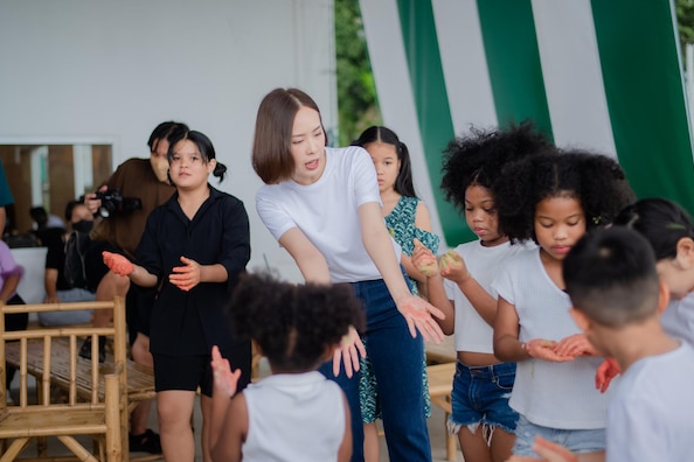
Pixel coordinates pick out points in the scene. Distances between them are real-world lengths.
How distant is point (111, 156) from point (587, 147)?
313 cm

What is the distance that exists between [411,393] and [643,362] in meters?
1.20

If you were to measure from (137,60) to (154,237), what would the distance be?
109 inches

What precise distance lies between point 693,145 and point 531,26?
1083mm

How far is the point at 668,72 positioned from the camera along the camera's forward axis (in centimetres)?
346

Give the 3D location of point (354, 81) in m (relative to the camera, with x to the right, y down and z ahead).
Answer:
(0.16, -3.23, 19.69)

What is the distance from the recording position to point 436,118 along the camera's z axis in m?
5.11

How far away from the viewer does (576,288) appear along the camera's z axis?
1.64 meters

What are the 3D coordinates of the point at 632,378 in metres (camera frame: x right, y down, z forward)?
(0.49, 0.25, 1.56)

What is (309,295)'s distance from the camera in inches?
73.3

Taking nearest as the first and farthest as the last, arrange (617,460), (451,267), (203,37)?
(617,460)
(451,267)
(203,37)

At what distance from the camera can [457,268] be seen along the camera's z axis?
88.9 inches

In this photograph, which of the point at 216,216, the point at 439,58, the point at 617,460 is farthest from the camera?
the point at 439,58

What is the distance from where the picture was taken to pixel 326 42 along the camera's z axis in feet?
20.4

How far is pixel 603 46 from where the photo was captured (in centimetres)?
371

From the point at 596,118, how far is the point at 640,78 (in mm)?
273

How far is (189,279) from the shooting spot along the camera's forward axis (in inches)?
111

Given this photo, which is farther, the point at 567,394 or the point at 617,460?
the point at 567,394

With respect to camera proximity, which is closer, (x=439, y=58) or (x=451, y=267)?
(x=451, y=267)

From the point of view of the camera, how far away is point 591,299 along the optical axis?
1.62 metres

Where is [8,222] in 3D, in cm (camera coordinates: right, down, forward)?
(-210, -5, 569)

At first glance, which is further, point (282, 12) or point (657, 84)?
point (282, 12)

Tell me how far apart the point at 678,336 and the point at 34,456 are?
3.20 meters
